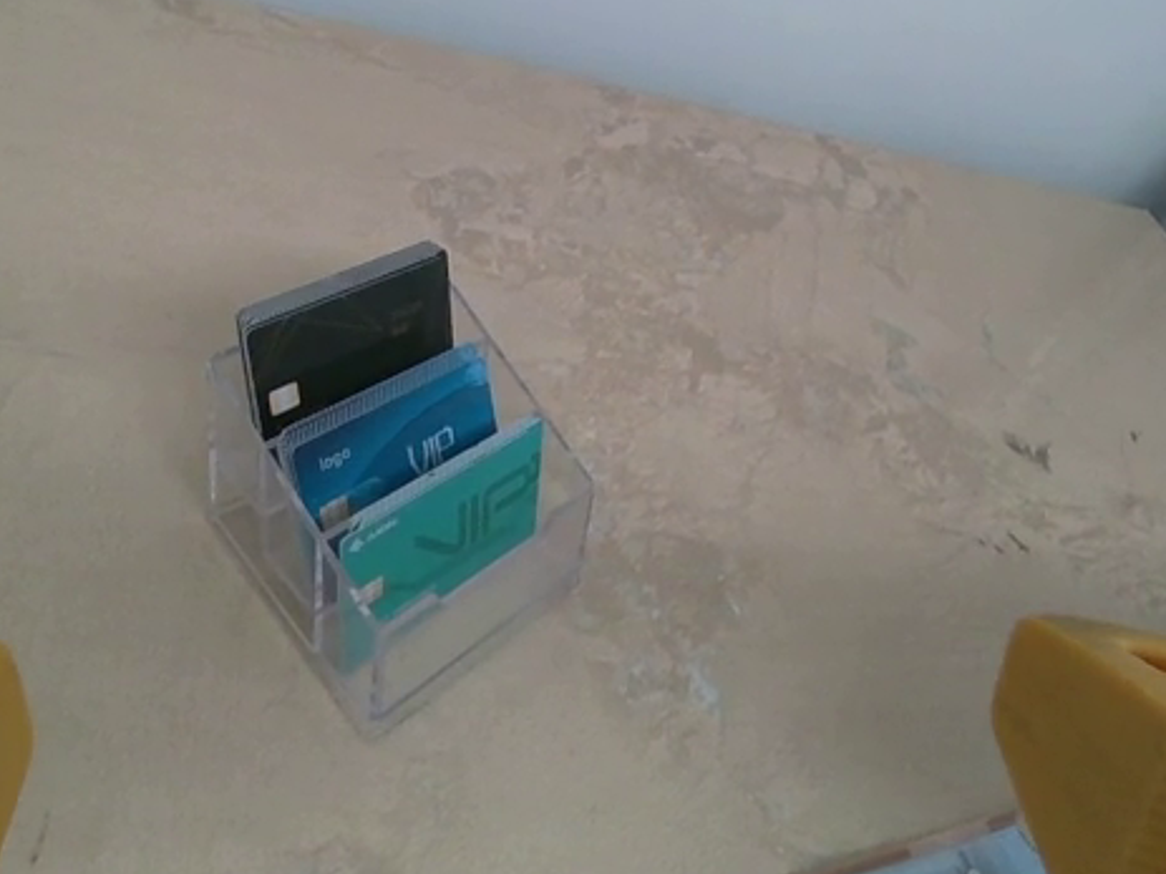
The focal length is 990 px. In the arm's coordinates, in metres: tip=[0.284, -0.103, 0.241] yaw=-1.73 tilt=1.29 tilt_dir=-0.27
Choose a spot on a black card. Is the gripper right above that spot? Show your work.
Black card: at (356, 331)
Where the gripper would land: below the picture
Gap right in the picture ≈ 0.007 m
Gap up in the picture ≈ 0.196 m
Picture right, in the arm's axes = (cos(yaw), sin(yaw)) = (cos(-1.73), sin(-1.73)) = (-0.159, -0.987)
Picture up, in the arm's axes = (-sin(yaw), cos(yaw)) = (0.987, -0.159)
Move = gap right * picture right + gap up * picture up = 0.007 * (-0.159, -0.987) + 0.196 * (0.987, -0.159) = (0.192, -0.038) m
Target = tip + move = (0.284, -0.103) + (0.192, -0.038) = (0.476, -0.141) m
Distance to move = sqrt(0.192^2 + (-0.038)^2) = 0.196 m
Lined up (within 0.02 m)? 0.196 >= 0.02, so no
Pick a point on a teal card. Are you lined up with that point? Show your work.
Teal card: at (452, 512)
Where the gripper would land: below the picture
Gap right in the picture ≈ 0.052 m
Gap up in the picture ≈ 0.148 m
Picture right, in the arm's axes = (cos(yaw), sin(yaw)) = (cos(-1.73), sin(-1.73)) = (-0.159, -0.987)
Picture up, in the arm's axes = (-sin(yaw), cos(yaw)) = (0.987, -0.159)
Move = gap right * picture right + gap up * picture up = 0.052 * (-0.159, -0.987) + 0.148 * (0.987, -0.159) = (0.138, -0.075) m
Target = tip + move = (0.284, -0.103) + (0.138, -0.075) = (0.422, -0.178) m
Distance to move = sqrt(0.138^2 + (-0.075)^2) = 0.157 m
Lined up (within 0.02 m)? 0.157 >= 0.02, so no
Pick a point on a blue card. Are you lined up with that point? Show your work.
Blue card: at (404, 437)
Where the gripper would land: below the picture
Gap right in the picture ≈ 0.031 m
Gap up in the picture ≈ 0.167 m
Picture right, in the arm's axes = (cos(yaw), sin(yaw)) = (cos(-1.73), sin(-1.73)) = (-0.159, -0.987)
Picture up, in the arm's axes = (-sin(yaw), cos(yaw)) = (0.987, -0.159)
Move = gap right * picture right + gap up * picture up = 0.031 * (-0.159, -0.987) + 0.167 * (0.987, -0.159) = (0.160, -0.057) m
Target = tip + move = (0.284, -0.103) + (0.160, -0.057) = (0.444, -0.160) m
Distance to move = sqrt(0.160^2 + (-0.057)^2) = 0.170 m
Lined up (within 0.02 m)? 0.170 >= 0.02, so no
